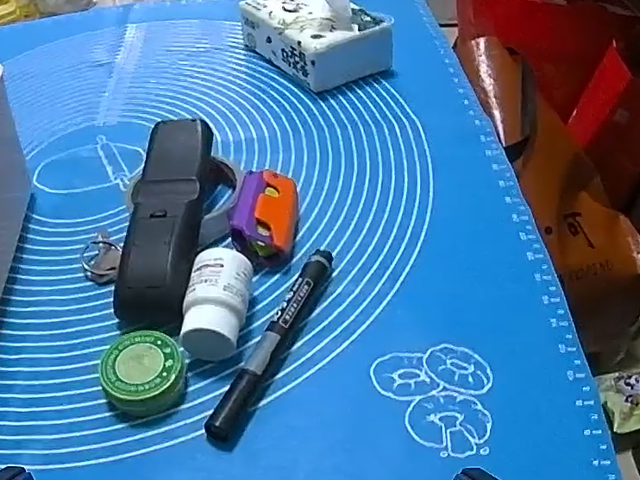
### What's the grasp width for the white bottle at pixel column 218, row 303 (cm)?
roughly 3.6 cm

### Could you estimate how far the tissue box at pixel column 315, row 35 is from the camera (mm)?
roughly 527 mm

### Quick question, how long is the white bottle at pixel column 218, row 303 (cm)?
roughly 7.0 cm

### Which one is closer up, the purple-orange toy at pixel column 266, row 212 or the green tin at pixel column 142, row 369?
the green tin

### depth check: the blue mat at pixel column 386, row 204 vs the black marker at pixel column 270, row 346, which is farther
the blue mat

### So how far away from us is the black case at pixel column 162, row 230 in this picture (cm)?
roughly 40.5 cm

